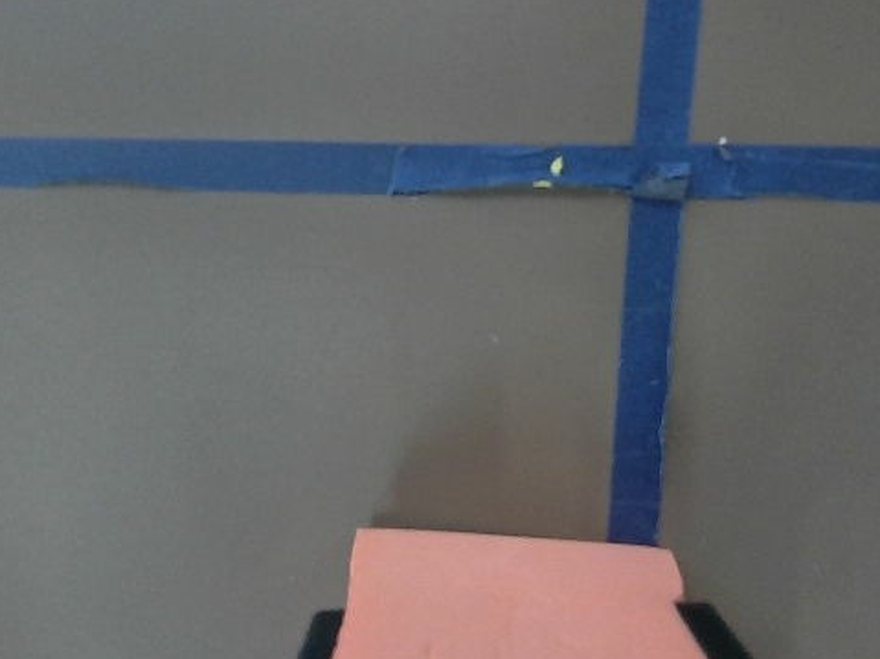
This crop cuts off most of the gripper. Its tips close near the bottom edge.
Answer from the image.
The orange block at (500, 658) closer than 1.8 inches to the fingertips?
Yes
